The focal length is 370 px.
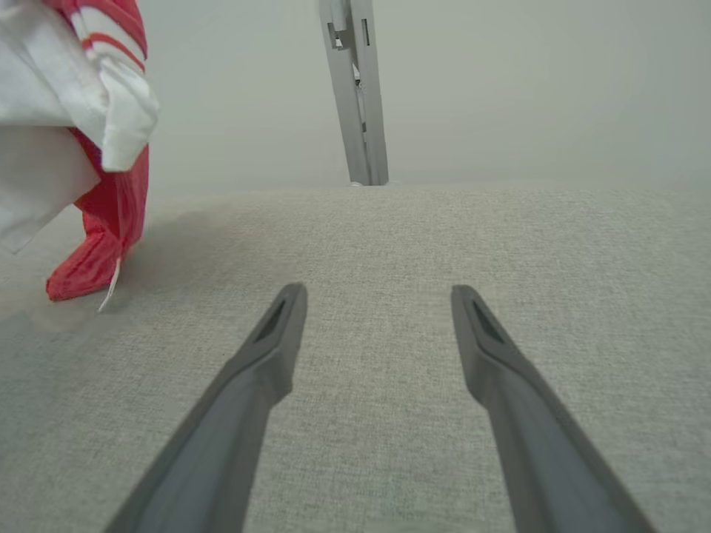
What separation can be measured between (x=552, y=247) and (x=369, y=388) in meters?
0.160

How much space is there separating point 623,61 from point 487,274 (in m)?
0.491

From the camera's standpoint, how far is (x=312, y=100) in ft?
2.043

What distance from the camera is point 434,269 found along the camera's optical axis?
0.243 m

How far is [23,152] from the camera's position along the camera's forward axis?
201 millimetres

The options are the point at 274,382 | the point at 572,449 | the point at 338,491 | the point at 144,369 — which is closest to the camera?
the point at 572,449

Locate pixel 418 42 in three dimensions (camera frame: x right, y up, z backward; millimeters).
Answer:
(96, 334, -539)

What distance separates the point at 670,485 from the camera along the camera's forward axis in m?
0.129

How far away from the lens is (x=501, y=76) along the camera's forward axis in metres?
0.540

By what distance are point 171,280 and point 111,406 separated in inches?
4.16

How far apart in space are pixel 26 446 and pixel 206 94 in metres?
0.617

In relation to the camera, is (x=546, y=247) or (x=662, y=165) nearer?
(x=546, y=247)

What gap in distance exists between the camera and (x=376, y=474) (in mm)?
150

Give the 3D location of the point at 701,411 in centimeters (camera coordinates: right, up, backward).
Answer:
(14.7, -6.2, -14.7)

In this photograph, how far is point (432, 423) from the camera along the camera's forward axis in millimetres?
162

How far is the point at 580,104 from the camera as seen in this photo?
53.7cm

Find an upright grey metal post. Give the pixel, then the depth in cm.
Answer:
(355, 97), 60.8 cm

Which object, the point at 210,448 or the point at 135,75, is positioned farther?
the point at 135,75
